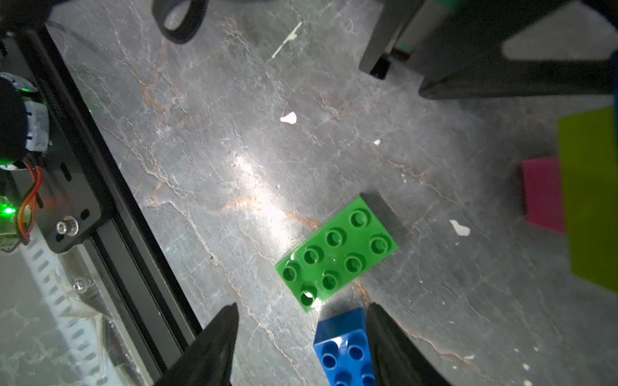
**What's the along-axis gap between the gripper tips and the blue brick at (340, 342)? Roughly is fine.**
13mm.

**Tell me whether the blue brick at (340, 342) is left or right of the end effector.**
Right.

**Looking at the image, is the green brick at (352, 243) situated on the gripper's left or right?**
Right.

**Is moving up or moving down in the wrist cam view what aims the gripper at the blue brick at (340, 342)?**
Down.

**How far must the jaws travel forward to reach the level of the green brick at (352, 243)? Roughly is fine.**
31mm.

